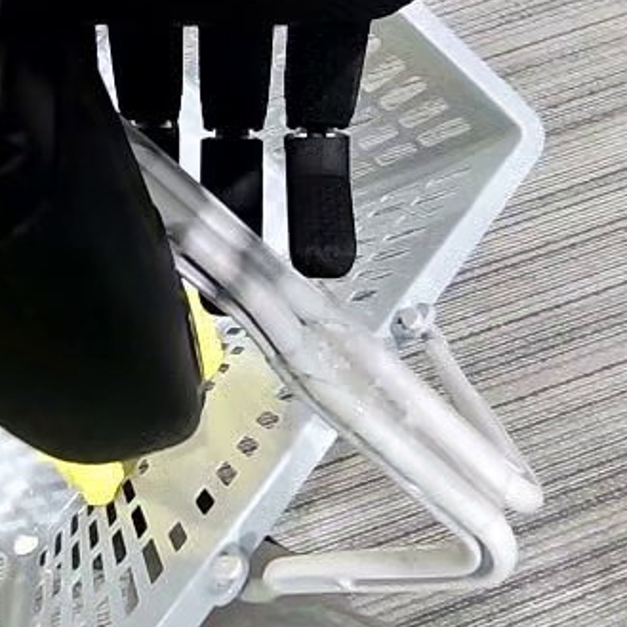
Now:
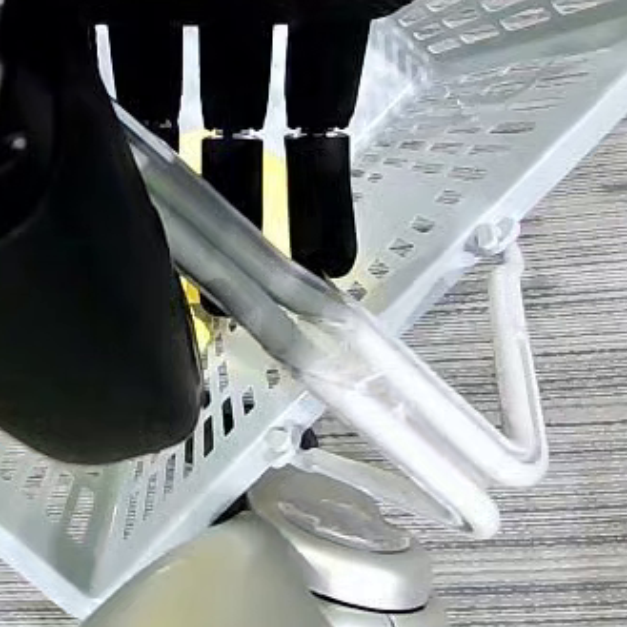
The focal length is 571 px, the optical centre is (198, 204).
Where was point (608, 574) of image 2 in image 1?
[555, 549]
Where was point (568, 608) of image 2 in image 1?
[528, 598]
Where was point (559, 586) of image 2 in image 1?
[513, 577]
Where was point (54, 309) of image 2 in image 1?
on the gripper
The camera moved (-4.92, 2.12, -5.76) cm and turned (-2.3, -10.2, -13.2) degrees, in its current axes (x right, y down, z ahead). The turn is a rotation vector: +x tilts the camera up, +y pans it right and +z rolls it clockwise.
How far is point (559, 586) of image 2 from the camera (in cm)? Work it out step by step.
In image 1: (513, 577)
Lens distortion: small
Corrected for the turn = (513, 577) rotated by (2.3, 10.2, 13.2) degrees = (544, 661)
Parallax in y = 661 - 586 = 75 px
Pixels from centre = 661 - 204 = 457 px
Depth = (focal length × move down - pixels from centre × move ahead) / parallax = (571 × 2.12 - 457 × (-5.76)) / 75 = (1210.52 - (-2632.32)) / 75 = 3842.84 / 75 = 51.2 cm
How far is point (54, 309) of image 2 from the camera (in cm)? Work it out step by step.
In image 1: it moves with the camera, so can't triangulate
Estimated depth ≈ 7.4 cm
